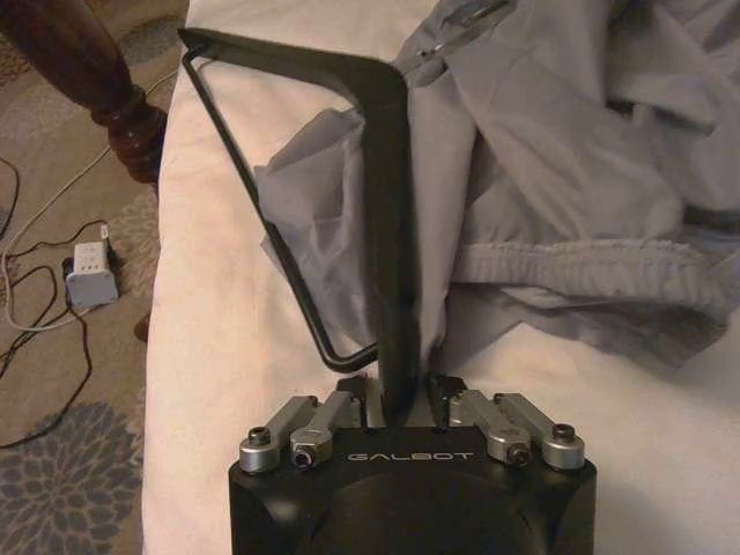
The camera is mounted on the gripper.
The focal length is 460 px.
> Camera-to-surface at (308, 296) range?
Its depth is about 237 millimeters.
> Report the depth value at the surface at (541, 258).
I'd say 200 millimeters.
> how much behind the surface at (472, 127) is the surface at (320, 98)
Roughly 107 millimeters.
> Give me the depth of the surface at (115, 296).
Approximately 1165 millimeters.
> Need depth of the surface at (36, 342) from the camera.
1153 millimeters.
